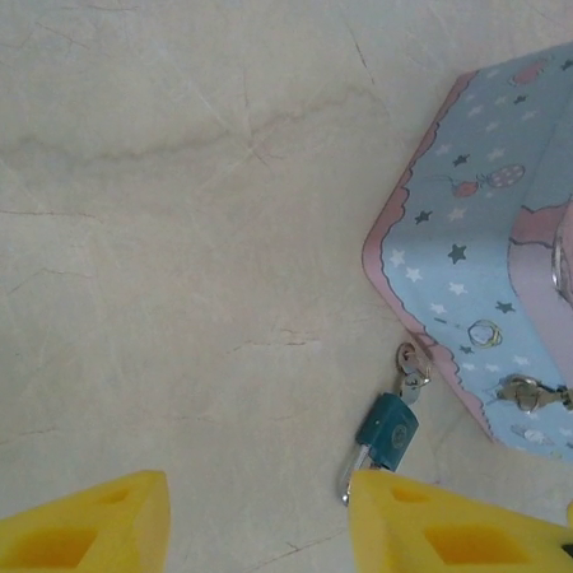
Input: How much should the hand move in the plane normal to the approach direction to point right at the box at pixel <567, 256>? Measure in mm. Roughly is fine.
Output: 90 to the right, 22 up
Input: Euclidean distance, fingertips → the padlock at pixel <387, 429>? Measure in mm. Roughly is fine.
Output: 126
Input: Determine the axial distance between the fingertips and the box at pixel <567, 256>. Measure in mm. Roughly is fine.
Output: 68
